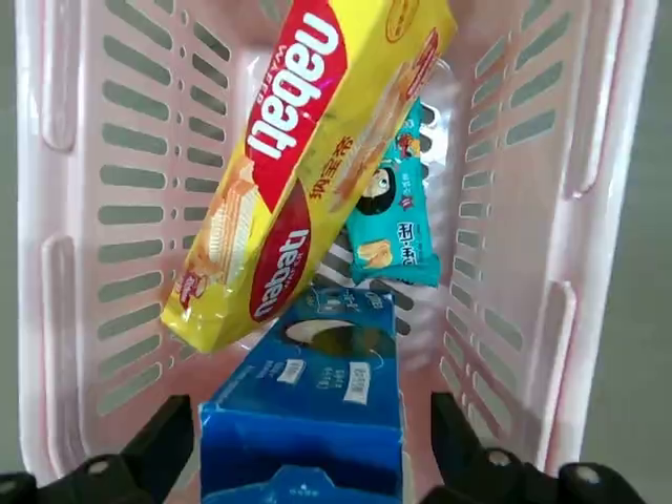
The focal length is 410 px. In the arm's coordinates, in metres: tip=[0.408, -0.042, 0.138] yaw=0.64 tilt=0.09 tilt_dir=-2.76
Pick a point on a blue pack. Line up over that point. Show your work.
Blue pack: at (306, 420)
Where the gripper would land: (315, 396)
Offset right in the picture: about 0.004 m
Offset up in the picture: about 0.012 m (measured parallel to the ground, though from here the point appears below the landing spot)
Picture right, in the arm's axes = (cos(yaw), sin(yaw)) = (cos(0.64), sin(0.64)) = (0.802, 0.597)
Picture up, in the arm's axes = (-sin(yaw), cos(yaw)) = (-0.597, 0.802)
Move = offset right * picture right + offset up * picture up = 0.004 * (0.802, 0.597) + 0.012 * (-0.597, 0.802) = (-0.004, 0.012) m
Target = tip + move = (0.408, -0.042) + (-0.004, 0.012) = (0.404, -0.030) m
Distance to move = sqrt((-0.004)^2 + 0.012^2) = 0.013 m
Already lined up (within 0.02 m)? 0.013 < 0.02, so yes
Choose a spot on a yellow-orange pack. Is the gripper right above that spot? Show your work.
Yellow-orange pack: at (306, 156)
Where the gripper would land: (315, 396)
Offset right in the picture: about -0.007 m
Offset up in the picture: about 0.093 m
Picture right, in the arm's axes = (cos(yaw), sin(yaw)) = (cos(0.64), sin(0.64)) = (0.802, 0.597)
Picture up, in the arm's axes = (-sin(yaw), cos(yaw)) = (-0.597, 0.802)
Move = offset right * picture right + offset up * picture up = -0.007 * (0.802, 0.597) + 0.093 * (-0.597, 0.802) = (-0.061, 0.070) m
Target = tip + move = (0.408, -0.042) + (-0.061, 0.070) = (0.347, 0.028) m
Distance to move = sqrt((-0.061)^2 + 0.070^2) = 0.093 m
Lined up (within 0.02 m)? 0.093 >= 0.02, so no
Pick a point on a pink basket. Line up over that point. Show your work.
Pink basket: at (74, 156)
Where the gripper would land: (315, 396)
Offset right in the picture: about -0.089 m
Offset up in the picture: about 0.091 m
Picture right, in the arm's axes = (cos(yaw), sin(yaw)) = (cos(0.64), sin(0.64)) = (0.802, 0.597)
Picture up, in the arm's axes = (-sin(yaw), cos(yaw)) = (-0.597, 0.802)
Move = offset right * picture right + offset up * picture up = -0.089 * (0.802, 0.597) + 0.091 * (-0.597, 0.802) = (-0.126, 0.020) m
Target = tip + move = (0.408, -0.042) + (-0.126, 0.020) = (0.282, -0.022) m
Distance to move = sqrt((-0.126)^2 + 0.020^2) = 0.128 m
Already lined up (within 0.02 m)? 0.128 >= 0.02, so no
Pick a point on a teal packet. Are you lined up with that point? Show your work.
Teal packet: at (392, 215)
Where the gripper would land: (315, 396)
Offset right in the picture: about 0.033 m
Offset up in the picture: about 0.068 m
Picture right, in the arm's axes = (cos(yaw), sin(yaw)) = (cos(0.64), sin(0.64)) = (0.802, 0.597)
Picture up, in the arm's axes = (-sin(yaw), cos(yaw)) = (-0.597, 0.802)
Move = offset right * picture right + offset up * picture up = 0.033 * (0.802, 0.597) + 0.068 * (-0.597, 0.802) = (-0.014, 0.074) m
Target = tip + move = (0.408, -0.042) + (-0.014, 0.074) = (0.394, 0.032) m
Distance to move = sqrt((-0.014)^2 + 0.074^2) = 0.075 m
Lined up (within 0.02 m)? 0.075 >= 0.02, so no
